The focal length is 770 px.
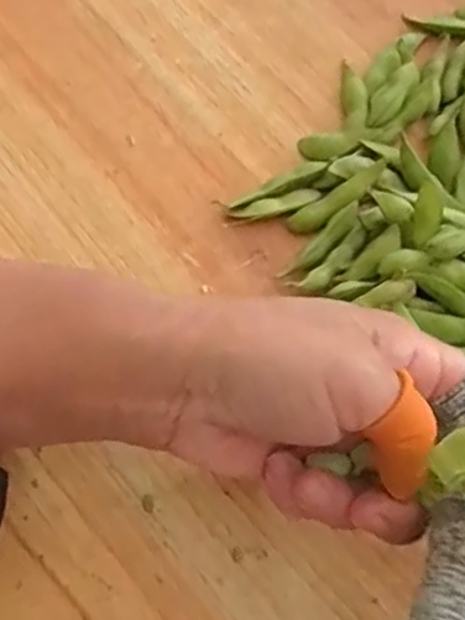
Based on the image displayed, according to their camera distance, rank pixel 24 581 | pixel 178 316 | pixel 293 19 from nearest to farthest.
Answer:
1. pixel 178 316
2. pixel 24 581
3. pixel 293 19

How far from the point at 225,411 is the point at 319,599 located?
9.8 cm

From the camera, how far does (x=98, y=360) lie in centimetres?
22.8

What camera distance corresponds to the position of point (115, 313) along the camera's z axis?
228mm

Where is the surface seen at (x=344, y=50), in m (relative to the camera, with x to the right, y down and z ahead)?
(0.053, -0.124, 0.363)

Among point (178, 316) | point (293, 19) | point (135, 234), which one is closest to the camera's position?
point (178, 316)

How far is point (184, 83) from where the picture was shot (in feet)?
1.15

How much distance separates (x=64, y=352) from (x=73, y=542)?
89 millimetres

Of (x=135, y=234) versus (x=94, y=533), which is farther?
(x=135, y=234)

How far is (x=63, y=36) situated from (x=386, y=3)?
0.16 m

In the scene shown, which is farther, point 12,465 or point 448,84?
point 448,84

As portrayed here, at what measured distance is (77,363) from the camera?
23.0 centimetres

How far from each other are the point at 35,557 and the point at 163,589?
4.8cm

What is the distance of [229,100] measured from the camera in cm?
34.9

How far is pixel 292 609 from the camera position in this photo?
0.28m

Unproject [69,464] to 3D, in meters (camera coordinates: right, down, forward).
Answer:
(-0.061, 0.058, 0.289)

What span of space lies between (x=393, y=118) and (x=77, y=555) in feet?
0.72

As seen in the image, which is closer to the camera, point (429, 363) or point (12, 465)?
point (429, 363)

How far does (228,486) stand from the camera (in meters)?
0.29

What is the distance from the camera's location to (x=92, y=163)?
1.088ft

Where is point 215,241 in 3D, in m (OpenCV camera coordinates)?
(-0.007, -0.029, 0.321)

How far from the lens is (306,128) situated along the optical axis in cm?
34.8

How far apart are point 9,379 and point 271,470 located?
0.291 feet
